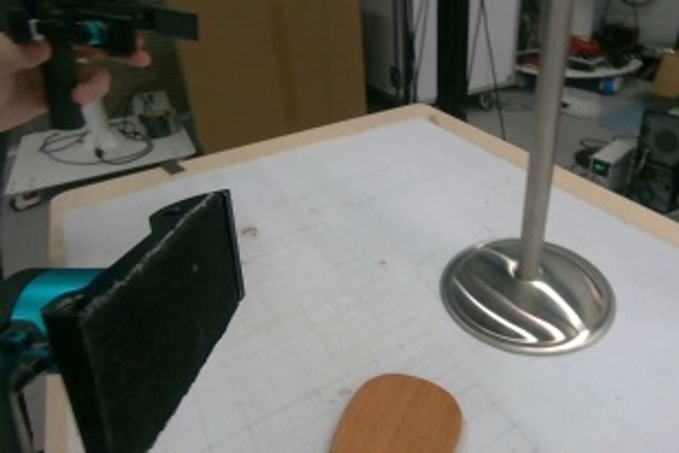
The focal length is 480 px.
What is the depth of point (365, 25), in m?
2.46
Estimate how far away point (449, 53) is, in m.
1.52
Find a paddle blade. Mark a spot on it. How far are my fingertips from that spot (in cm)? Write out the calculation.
Where the fingertips would meet: pixel (450, 216), depth ≈ 11.2 cm
Paddle blade: pixel (398, 416), depth ≈ 30.5 cm
Forward = object depth − fingertip depth = 30.5 − 11.2 = 19.3 cm
Right of the fingertips ≈ -1.8 cm
Down from the fingertips ≈ 14.0 cm
Straight-line distance = √(forward² + right² + down²) = √(19.3² + (-1.8)² + 14.0²) = 23.9 cm
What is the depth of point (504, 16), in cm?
268.7
